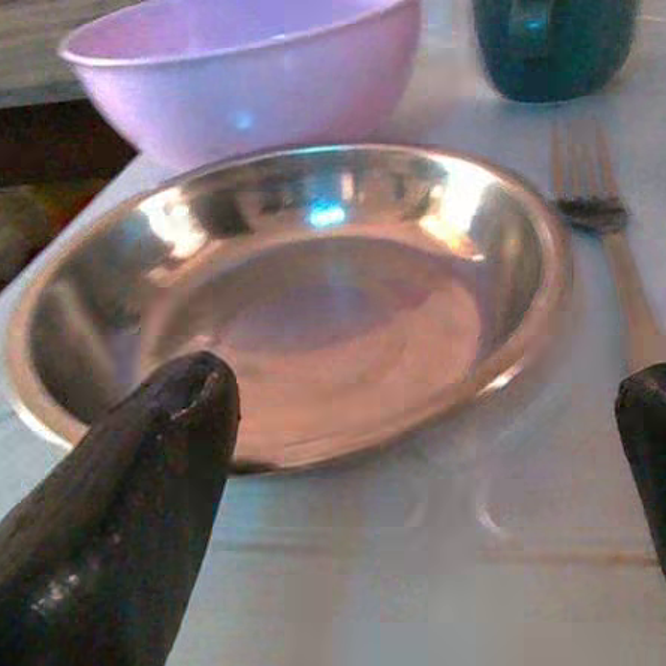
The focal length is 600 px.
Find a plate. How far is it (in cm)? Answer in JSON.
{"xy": [292, 292], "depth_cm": 20.3}
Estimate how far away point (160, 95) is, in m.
0.21
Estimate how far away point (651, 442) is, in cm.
8.9
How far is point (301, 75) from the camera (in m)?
0.20
